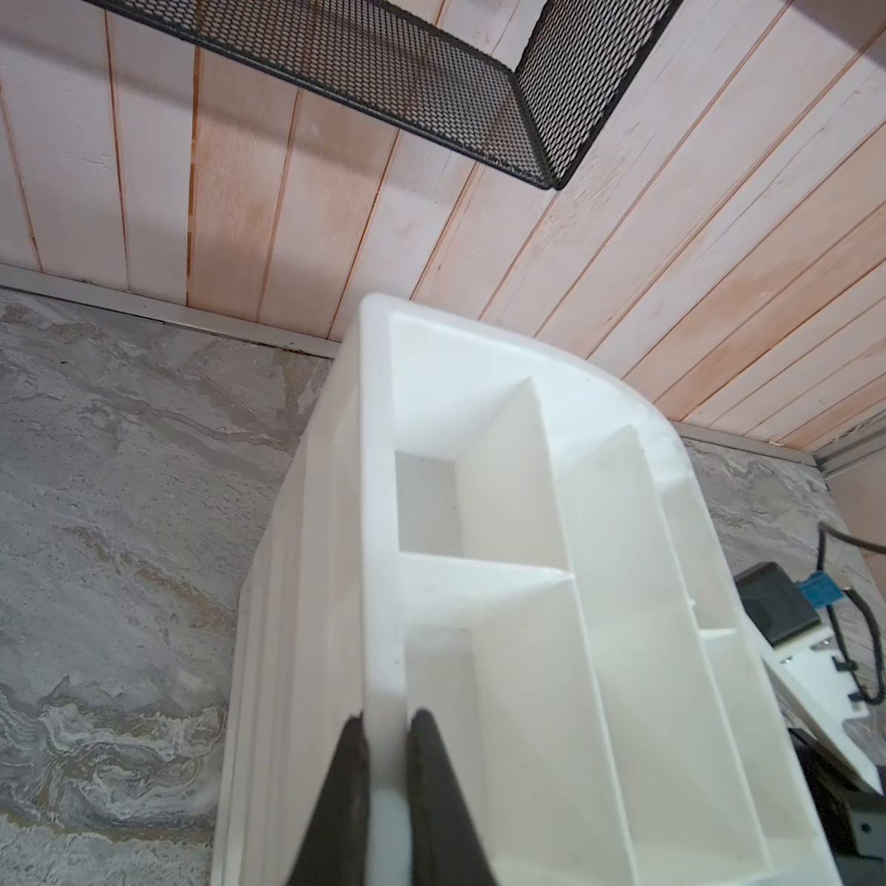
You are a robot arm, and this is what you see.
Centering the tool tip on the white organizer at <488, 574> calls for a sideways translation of 3.0 cm to the right.
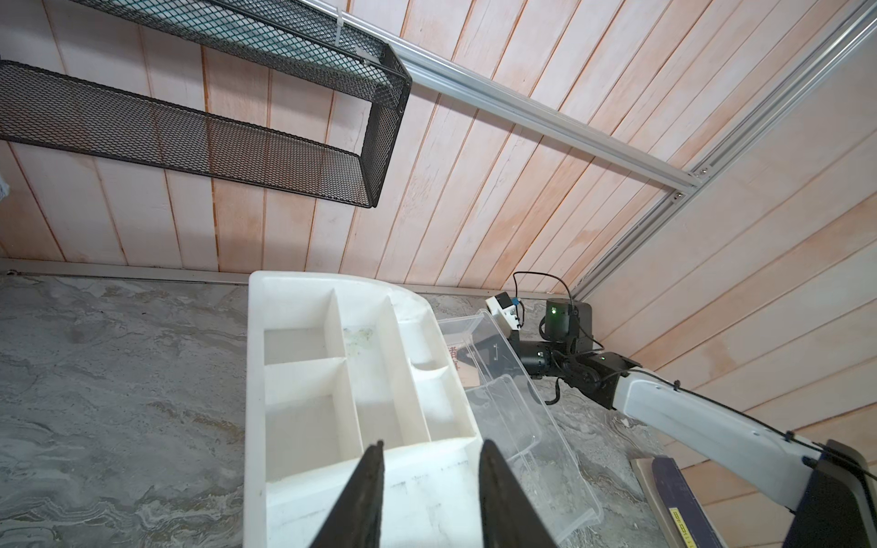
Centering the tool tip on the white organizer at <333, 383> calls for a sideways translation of 7.7 cm to the left.
